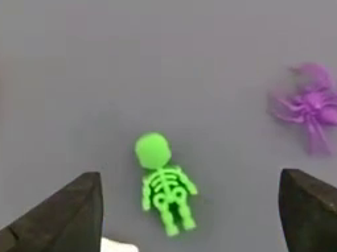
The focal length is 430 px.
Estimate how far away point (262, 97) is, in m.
0.15
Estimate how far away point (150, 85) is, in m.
0.15
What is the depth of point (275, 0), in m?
0.15
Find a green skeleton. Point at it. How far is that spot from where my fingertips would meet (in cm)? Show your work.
Where the fingertips would meet: at (190, 199), depth ≈ 10.9 cm
Green skeleton: at (164, 185), depth ≈ 14.2 cm
Ahead = object depth - fingertip depth = 14.2 - 10.9 = 3.3 cm
Right of the fingertips ≈ -0.6 cm
Down from the fingertips ≈ 0.1 cm
Straight-line distance = √(ahead² + right² + down²) = √(3.3² + (-0.6)² + 0.1²) = 3.4 cm
